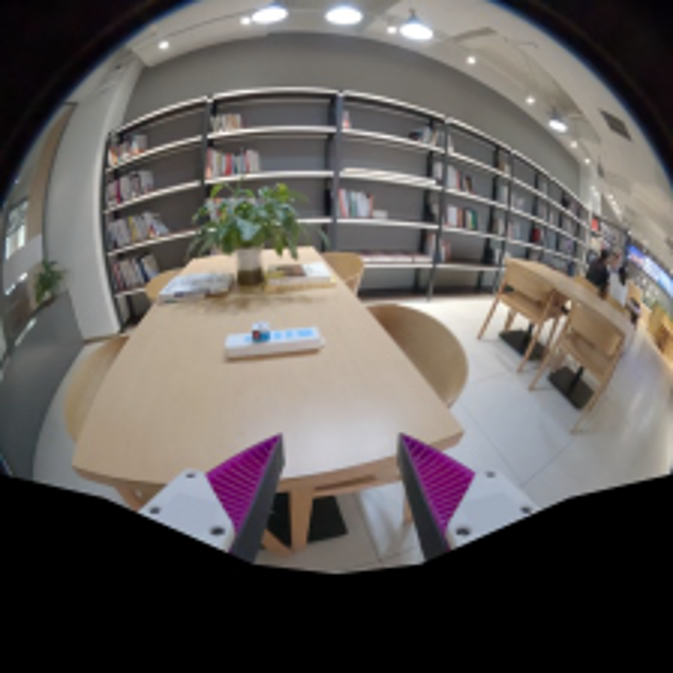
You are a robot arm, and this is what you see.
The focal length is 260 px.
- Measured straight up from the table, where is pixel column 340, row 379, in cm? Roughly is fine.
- It's 0 cm up.
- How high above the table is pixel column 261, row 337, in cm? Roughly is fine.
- It's 4 cm up.
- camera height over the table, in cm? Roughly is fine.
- The camera is at 32 cm.
